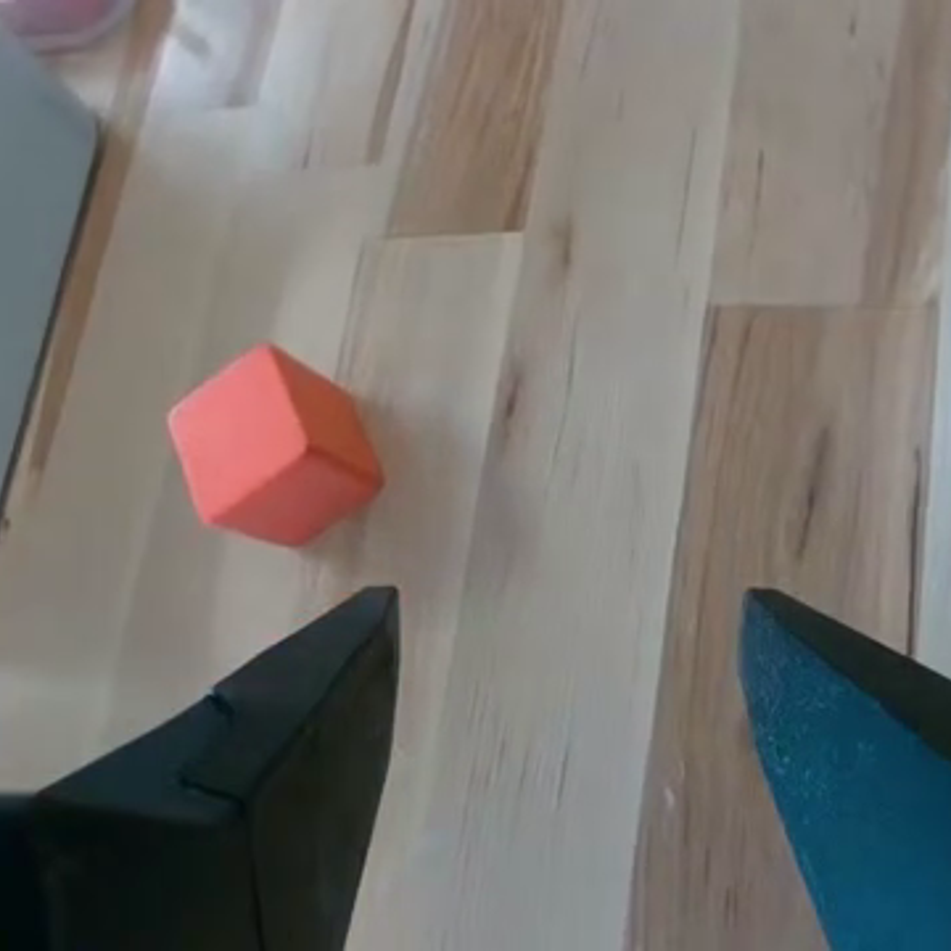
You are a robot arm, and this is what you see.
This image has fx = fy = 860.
> Quick check: width of the orange cube at 268,431? Spell it out.
four centimetres
> At what distance from the camera does the orange cube at 268,431 appear? Spell it out.
eighteen centimetres
